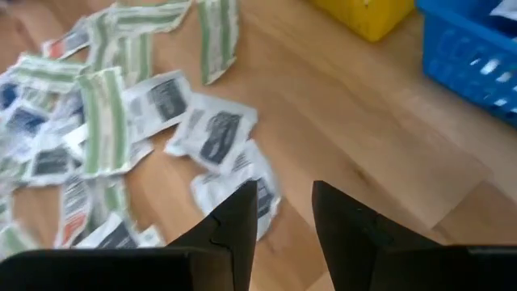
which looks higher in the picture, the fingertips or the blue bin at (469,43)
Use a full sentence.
The blue bin at (469,43) is higher in the picture.
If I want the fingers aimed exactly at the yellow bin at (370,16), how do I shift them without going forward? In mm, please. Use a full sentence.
Aligning the claw with the yellow bin at (370,16) in the tool frame takes 49 mm to the right and 72 mm up.
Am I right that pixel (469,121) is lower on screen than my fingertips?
No.
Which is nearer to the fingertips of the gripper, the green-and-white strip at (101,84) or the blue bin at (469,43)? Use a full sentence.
The hand is nearer to either the green-and-white strip at (101,84) or the blue bin at (469,43), and that one is the blue bin.
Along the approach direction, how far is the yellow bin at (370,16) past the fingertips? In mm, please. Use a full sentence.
Along the tool axis, the yellow bin at (370,16) sits beyond the tool tip by 67 mm.
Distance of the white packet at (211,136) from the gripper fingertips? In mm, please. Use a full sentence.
The separation between the fingertips and the white packet at (211,136) measures 83 mm.
